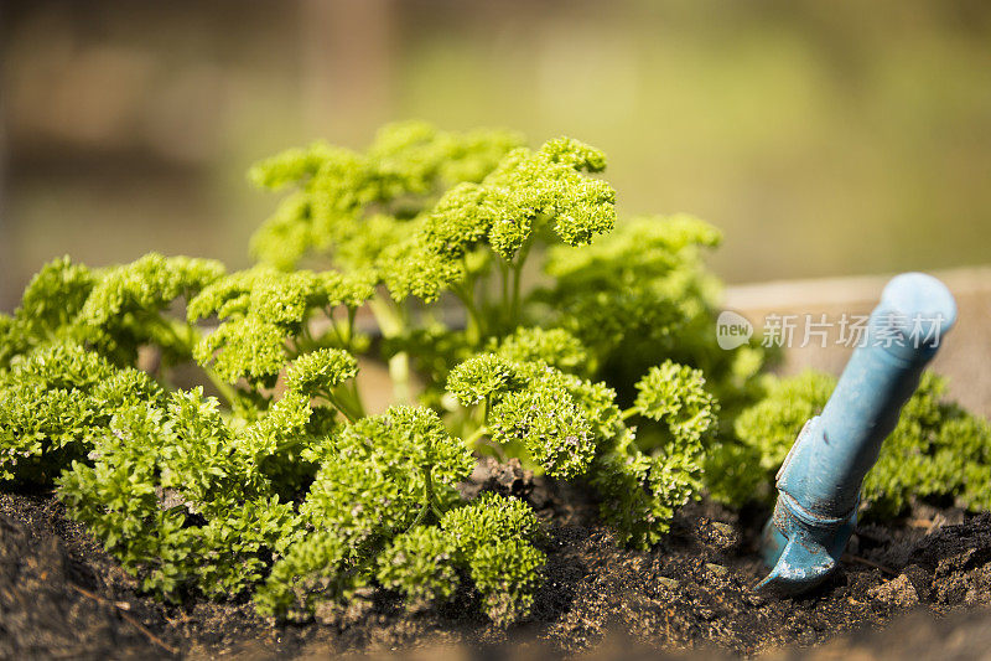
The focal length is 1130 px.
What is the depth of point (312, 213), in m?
0.654
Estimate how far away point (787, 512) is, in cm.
53.1
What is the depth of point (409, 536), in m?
0.486
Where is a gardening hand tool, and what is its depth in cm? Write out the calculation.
Pixel: (852, 434)
Edges: (773, 588), (929, 275)
Size in pixels = sqrt((929 - 773)^2 + (588 - 275)^2) = 350 px
Actual size ≈ 15.0 cm
Distance = focal length * actual size / size in pixels = 1130 * 15.0 / 350 = 48.4 cm
